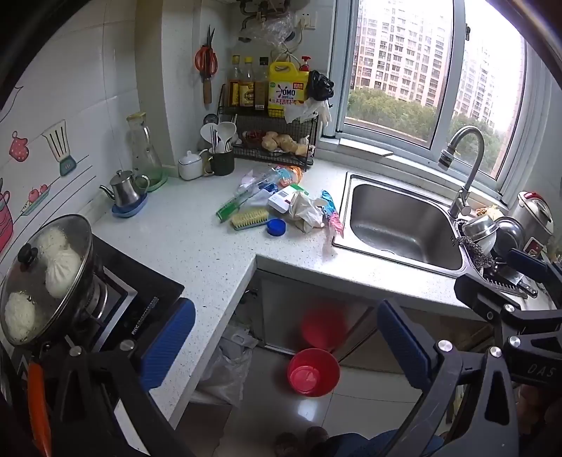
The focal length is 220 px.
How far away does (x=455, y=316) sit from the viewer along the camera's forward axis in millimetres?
373

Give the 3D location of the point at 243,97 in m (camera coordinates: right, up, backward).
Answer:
(-0.150, 0.508, -0.655)

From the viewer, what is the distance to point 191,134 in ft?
2.135

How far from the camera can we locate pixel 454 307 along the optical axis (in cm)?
35.6

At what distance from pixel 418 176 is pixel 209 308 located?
34.19 inches

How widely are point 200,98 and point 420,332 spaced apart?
0.825 meters

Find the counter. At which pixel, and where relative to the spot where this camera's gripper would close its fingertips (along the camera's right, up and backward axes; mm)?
(197, 246), offset (-190, 12, -310)

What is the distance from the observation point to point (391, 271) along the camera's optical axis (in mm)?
422

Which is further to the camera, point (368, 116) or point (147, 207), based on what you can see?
point (368, 116)

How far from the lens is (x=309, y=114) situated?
61.0 centimetres

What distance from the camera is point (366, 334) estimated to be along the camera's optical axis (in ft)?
1.935

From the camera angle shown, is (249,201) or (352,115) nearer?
(249,201)

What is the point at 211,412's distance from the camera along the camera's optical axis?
2.179ft

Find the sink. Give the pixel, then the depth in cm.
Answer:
(404, 225), 76.8 cm

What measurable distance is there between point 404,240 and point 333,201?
16.07 inches

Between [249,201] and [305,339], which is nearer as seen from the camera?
[249,201]

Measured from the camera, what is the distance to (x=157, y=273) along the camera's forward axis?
37.4 cm

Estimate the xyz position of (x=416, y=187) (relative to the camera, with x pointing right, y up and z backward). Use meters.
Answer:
(0.550, 0.202, -0.749)

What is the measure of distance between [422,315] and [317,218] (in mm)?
357
